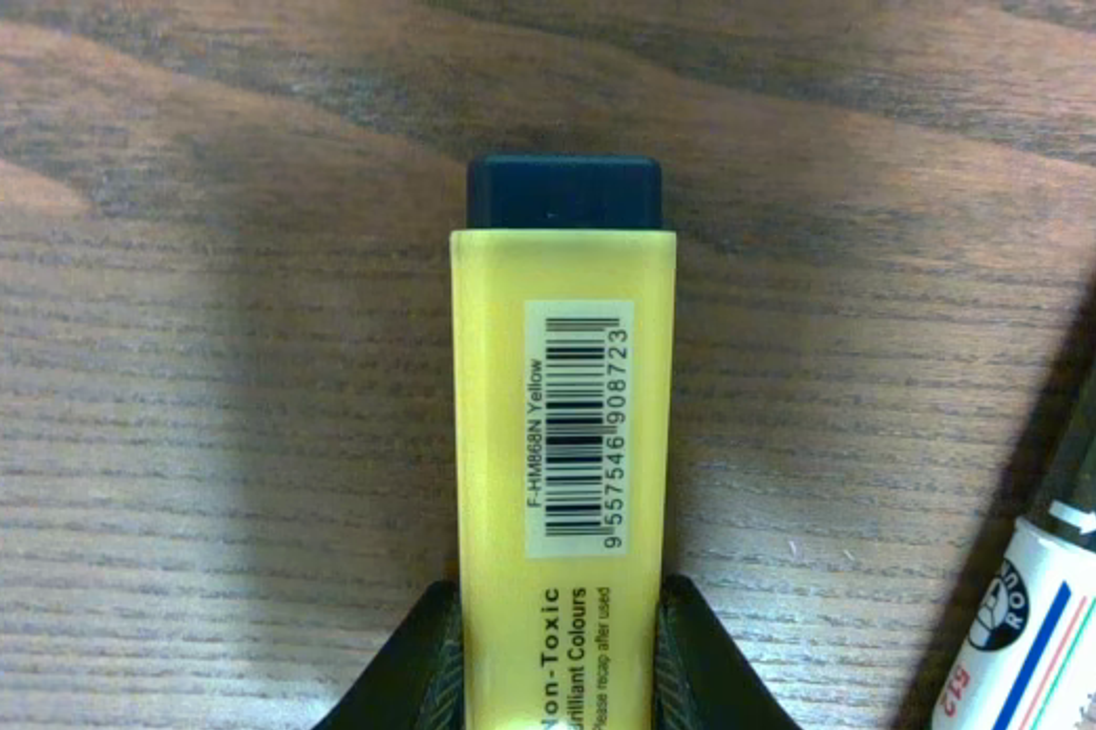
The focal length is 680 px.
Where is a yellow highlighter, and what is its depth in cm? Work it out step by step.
Position in the image: (563, 248)
Opposite edges: (458, 455), (664, 455)
Apparent size = 664 - 458 = 206 px
Actual size ≈ 2.4 cm
Distance = focal length * actual size / apparent size = 680 * 2.4 / 206 = 7.9 cm
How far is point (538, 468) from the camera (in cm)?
7.7
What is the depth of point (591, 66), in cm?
8.4
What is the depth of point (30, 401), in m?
0.09
